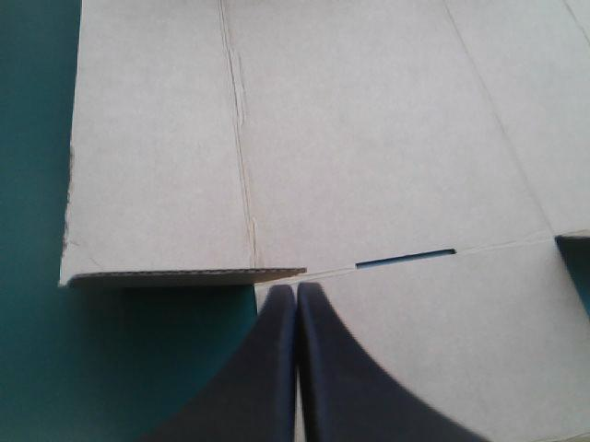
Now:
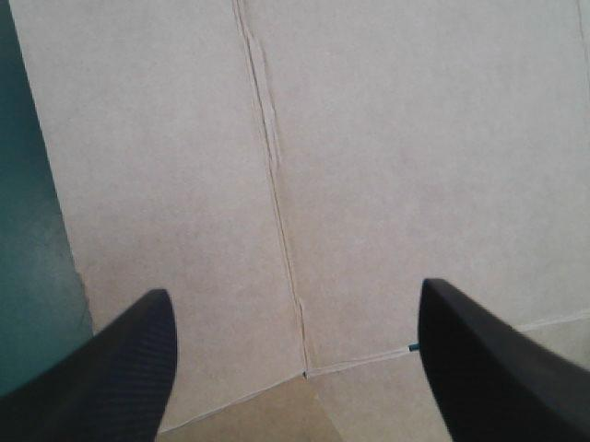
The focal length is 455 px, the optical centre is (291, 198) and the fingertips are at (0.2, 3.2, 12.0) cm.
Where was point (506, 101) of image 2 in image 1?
[417, 88]
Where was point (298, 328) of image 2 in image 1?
[250, 242]
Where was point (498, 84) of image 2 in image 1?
[409, 78]
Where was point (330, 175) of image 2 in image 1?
[284, 129]
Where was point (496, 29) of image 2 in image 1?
[403, 49]
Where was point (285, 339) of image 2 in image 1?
[236, 251]
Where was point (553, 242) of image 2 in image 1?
[479, 181]
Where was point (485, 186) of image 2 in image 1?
[410, 140]
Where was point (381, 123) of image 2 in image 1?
[323, 98]
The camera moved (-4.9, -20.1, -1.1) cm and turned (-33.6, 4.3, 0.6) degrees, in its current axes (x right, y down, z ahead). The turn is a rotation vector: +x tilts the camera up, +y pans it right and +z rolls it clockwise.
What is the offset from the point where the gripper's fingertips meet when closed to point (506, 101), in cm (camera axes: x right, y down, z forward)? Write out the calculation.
Match in image 1: (417, 88)
Lens distortion: small
Without the rotation = (417, 88) rotated by (33.6, -4.3, -0.6) degrees = (422, -287)
Parallax in y = -287 − 101 = -388 px
Pixels from centre = -287 − 198 = -485 px
Depth = (focal length × move down − pixels from centre × move ahead) / parallax = (455 × (-20.1) − (-485) × (-1.1)) / (-388) = (-9145.5 − 533.5) / (-388) = -9679 / (-388) = 24.9 cm
Right of the camera ≈ 11.6 cm
Down from the camera ≈ -5.2 cm
Offset = (right, down, depth) − fingertips = (11.6, -5.2, 24.9) − (0.2, 3.2, 12.0) = (11.4, -8.4, 12.9) cm
Between the fingers? no
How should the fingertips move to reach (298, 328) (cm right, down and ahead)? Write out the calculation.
Match in image 1: (250, 242)
Lens distortion: small
Without the rotation = (250, 242) rotated by (33.6, -4.3, -0.6) degrees = (206, -45)
Parallax in y = -45 − 328 = -373 px
Pixels from centre = -45 − 198 = -243 px
Depth = (focal length × move down − pixels from centre × move ahead) / parallax = (455 × (-20.1) − (-243) × (-1.1)) / (-373) = (-9145.5 − 267.3) / (-373) = -9412.8 / (-373) = 25.2 cm
Right of the camera = (x − centre x) × depth / focal length = (298 − 291) × 25.2 / 455 = 0.4 cm
Down from the camera = (y − centre y) × depth / focal length = (328 − 198) × 25.2 / 455 = 7.2 cm
Offset = (right, down, depth) − fingertips = (0.4, 7.2, 25.2) − (0.2, 3.2, 12.0) = (0.2, 4.0, 13.2) cm
Between the fingers? no
